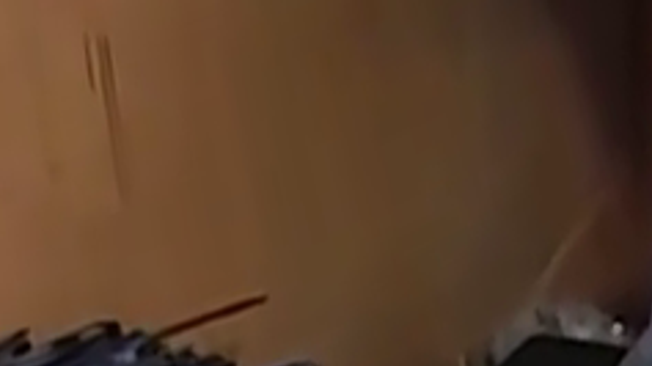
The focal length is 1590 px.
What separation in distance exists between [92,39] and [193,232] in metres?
0.148

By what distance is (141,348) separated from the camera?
0.678m

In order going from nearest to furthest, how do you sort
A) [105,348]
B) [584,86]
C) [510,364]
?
[105,348] → [510,364] → [584,86]

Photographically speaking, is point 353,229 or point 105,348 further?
point 353,229

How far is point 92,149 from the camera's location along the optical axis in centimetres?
71.5

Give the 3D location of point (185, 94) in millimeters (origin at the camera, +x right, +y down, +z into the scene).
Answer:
(-66, -41, 754)

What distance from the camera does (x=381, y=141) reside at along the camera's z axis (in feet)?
2.896

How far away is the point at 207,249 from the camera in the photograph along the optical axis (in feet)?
2.657

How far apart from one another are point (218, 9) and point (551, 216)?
308 mm

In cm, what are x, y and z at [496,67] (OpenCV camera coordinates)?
(9.9, -6.7, 92.6)

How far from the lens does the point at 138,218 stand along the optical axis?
76.2 centimetres

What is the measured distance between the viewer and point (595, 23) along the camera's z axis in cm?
93.6

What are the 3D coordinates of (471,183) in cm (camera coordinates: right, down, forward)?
(8.6, 0.0, 93.6)

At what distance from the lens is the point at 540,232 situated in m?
0.963

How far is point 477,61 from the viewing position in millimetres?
916

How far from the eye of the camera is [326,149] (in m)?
0.853

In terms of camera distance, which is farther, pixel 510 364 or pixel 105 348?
pixel 510 364

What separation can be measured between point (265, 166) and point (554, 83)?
0.724 feet

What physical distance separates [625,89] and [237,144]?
283mm

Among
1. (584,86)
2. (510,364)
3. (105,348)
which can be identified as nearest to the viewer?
(105,348)

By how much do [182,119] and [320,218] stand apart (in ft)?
0.450

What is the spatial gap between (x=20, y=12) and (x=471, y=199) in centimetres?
37.6
